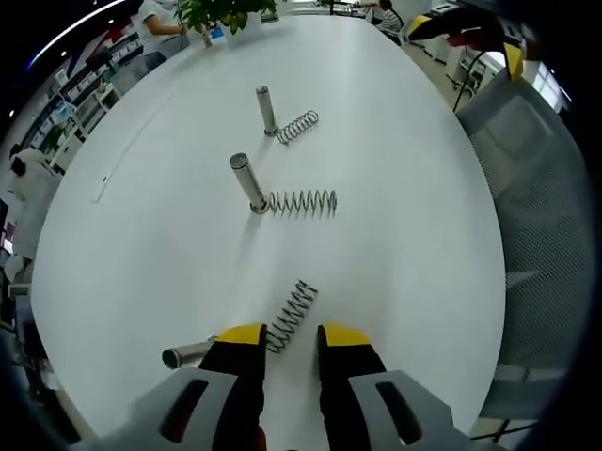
The z-distance from the camera to the white table near (x=414, y=236) is one hundred forty-two millimetres.
The camera is separated from the point at (x=125, y=237) by one hundred seventy-one millimetres.
The image puts the point at (x=392, y=365) at a depth of one hundred eight millimetres.
The point at (x=181, y=260) and the point at (x=382, y=330) differ in depth, and the closer of them is the point at (x=382, y=330).
The estimated depth of the point at (x=399, y=322) from the camera is one hundred twenty millimetres.
The point at (x=336, y=241) appears at a camera distance of one hundred forty-seven millimetres.
Looking through the camera, the point at (x=461, y=194) is about one hundred fifty-one millimetres away.
